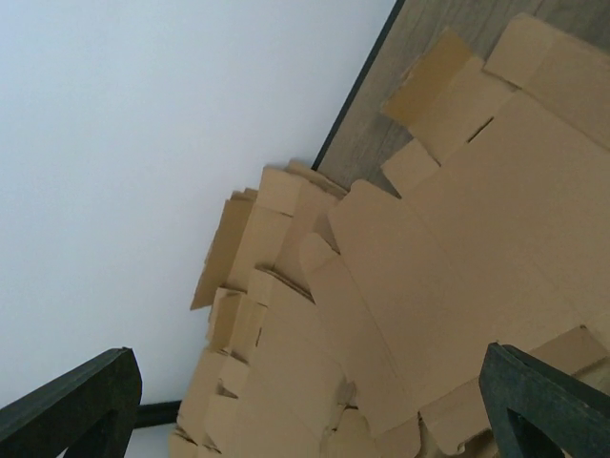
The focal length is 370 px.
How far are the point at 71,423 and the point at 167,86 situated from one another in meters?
0.396

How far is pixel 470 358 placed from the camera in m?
0.292

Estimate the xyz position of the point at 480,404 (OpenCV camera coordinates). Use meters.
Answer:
(0.122, 0.122, 0.262)

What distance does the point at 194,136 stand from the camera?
0.443 meters

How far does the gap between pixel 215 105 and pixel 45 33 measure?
167 mm

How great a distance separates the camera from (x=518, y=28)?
0.994ft

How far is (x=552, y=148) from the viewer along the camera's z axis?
0.977ft

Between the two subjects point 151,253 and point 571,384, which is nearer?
point 571,384

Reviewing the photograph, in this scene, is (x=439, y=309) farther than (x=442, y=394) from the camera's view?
Yes

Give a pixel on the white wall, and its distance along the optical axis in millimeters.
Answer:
(143, 143), 417 millimeters

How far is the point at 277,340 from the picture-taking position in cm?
49.3

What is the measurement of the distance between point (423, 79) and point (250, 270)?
13.68 inches

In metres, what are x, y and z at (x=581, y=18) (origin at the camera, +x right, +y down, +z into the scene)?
(0.219, -0.171, 0.297)

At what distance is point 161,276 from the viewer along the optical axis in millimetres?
526

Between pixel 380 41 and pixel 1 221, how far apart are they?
48.8 centimetres

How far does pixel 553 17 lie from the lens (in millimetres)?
314

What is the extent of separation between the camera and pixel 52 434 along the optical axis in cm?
6.4

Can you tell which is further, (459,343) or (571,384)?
(459,343)
